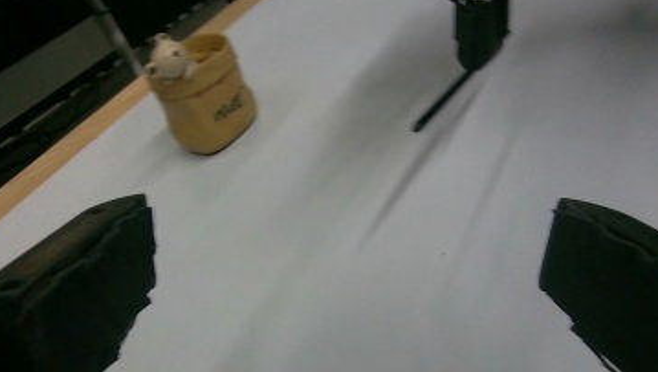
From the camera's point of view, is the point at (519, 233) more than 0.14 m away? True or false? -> true
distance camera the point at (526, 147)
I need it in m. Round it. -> 0.29
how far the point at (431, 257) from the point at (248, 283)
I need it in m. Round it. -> 0.12
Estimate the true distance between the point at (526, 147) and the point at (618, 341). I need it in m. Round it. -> 0.24
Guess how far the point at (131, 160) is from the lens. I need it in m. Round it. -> 0.38
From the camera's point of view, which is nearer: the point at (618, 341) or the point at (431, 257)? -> point at (618, 341)
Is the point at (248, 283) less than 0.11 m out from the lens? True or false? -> false
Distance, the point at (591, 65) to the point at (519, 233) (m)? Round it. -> 0.19
